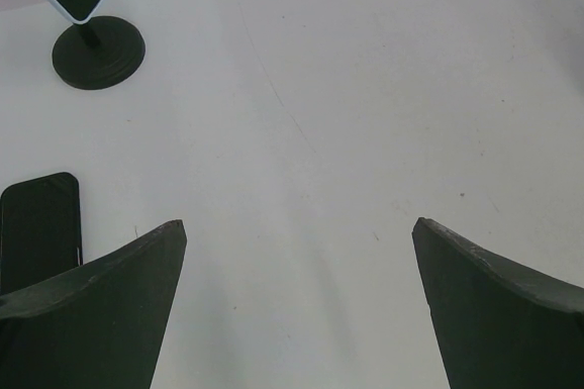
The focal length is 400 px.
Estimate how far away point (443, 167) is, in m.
0.429
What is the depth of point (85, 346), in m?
0.085
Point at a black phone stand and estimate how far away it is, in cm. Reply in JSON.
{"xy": [100, 53], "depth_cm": 49.3}
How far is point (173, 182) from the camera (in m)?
0.425
